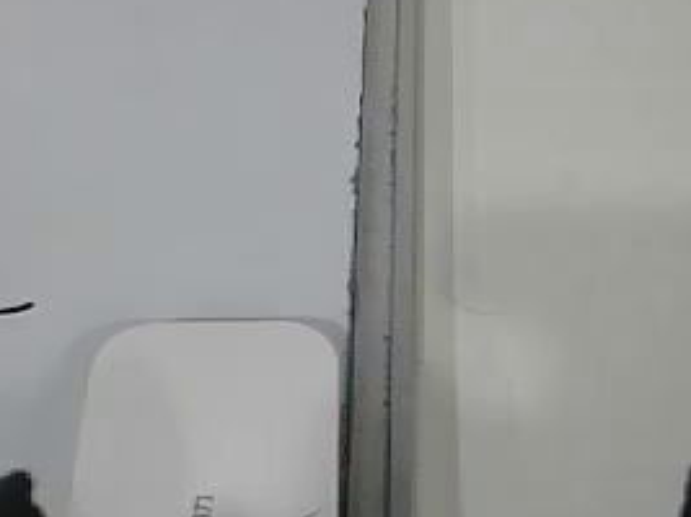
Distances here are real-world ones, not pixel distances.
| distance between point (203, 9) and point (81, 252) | 10.5cm |
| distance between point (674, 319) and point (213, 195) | 13.8cm |
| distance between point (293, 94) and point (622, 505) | 16.3cm |
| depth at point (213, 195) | 37.8cm |
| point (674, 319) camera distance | 35.7cm |
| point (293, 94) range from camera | 40.0cm |
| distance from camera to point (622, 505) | 32.2cm |
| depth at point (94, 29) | 42.2cm |
